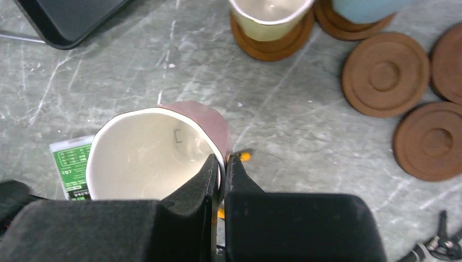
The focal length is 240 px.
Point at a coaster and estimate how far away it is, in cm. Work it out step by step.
Pixel: (385, 75)
Opposite edges: (342, 75), (429, 75)
Apparent span = 429 - 342 = 87 px
Physical span: about 11.1 cm
Depth = focal length * physical span / apparent span = 240 * 11.1 / 87 = 30.6 cm
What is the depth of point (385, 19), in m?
0.30
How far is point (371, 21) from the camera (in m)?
0.27
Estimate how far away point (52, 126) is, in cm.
36.6
